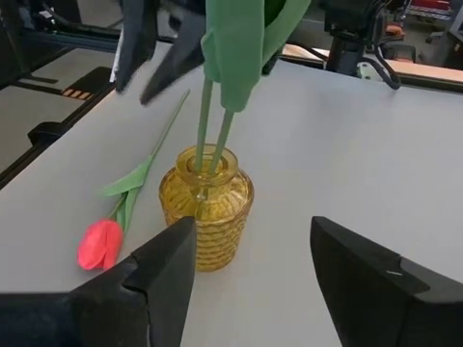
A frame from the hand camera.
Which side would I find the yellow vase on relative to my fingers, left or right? Left.
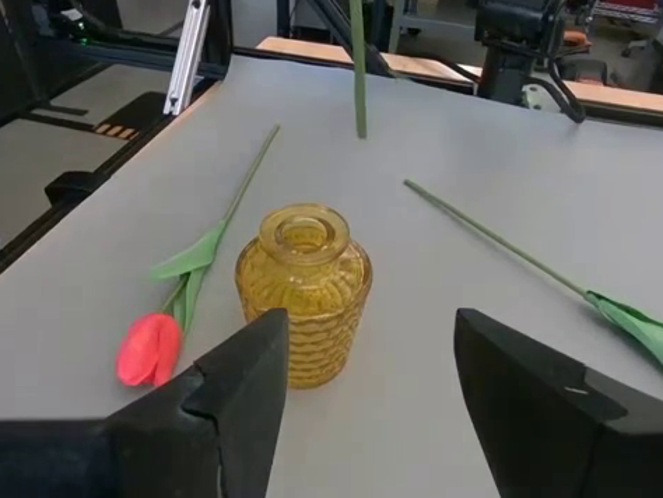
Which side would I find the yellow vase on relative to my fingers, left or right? Left.
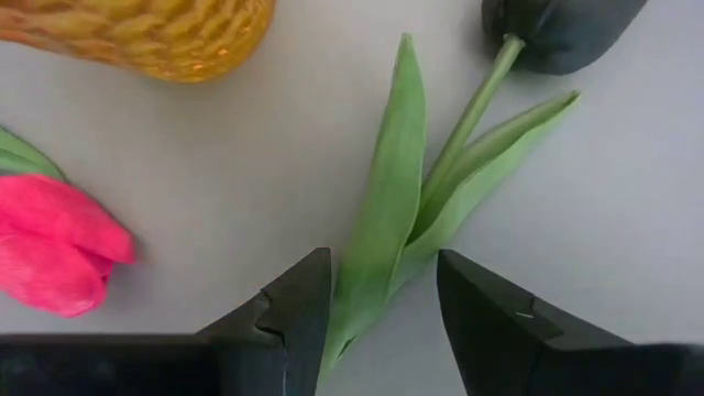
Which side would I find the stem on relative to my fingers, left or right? Right.
